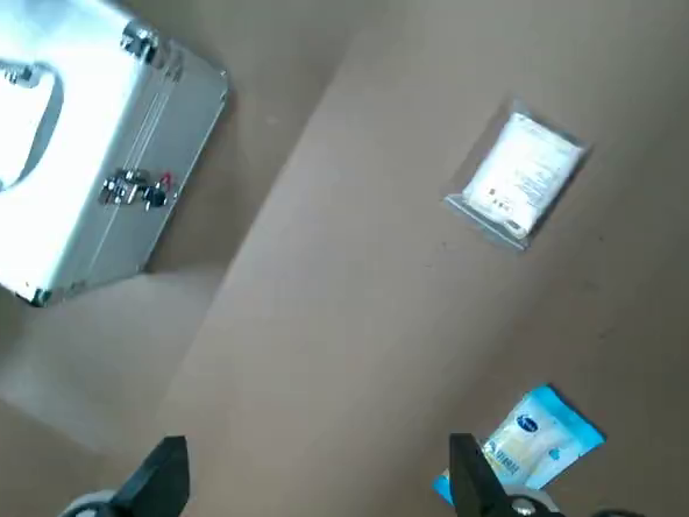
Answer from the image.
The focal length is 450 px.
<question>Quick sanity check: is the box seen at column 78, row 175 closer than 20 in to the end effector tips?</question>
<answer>Yes.</answer>
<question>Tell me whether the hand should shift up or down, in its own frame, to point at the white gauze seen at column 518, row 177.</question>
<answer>Up.</answer>
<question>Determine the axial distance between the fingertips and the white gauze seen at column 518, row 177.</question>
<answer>11.4 in.</answer>
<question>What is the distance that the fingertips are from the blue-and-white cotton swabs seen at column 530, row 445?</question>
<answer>16.5 in.</answer>
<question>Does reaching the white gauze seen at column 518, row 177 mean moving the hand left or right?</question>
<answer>Right.</answer>
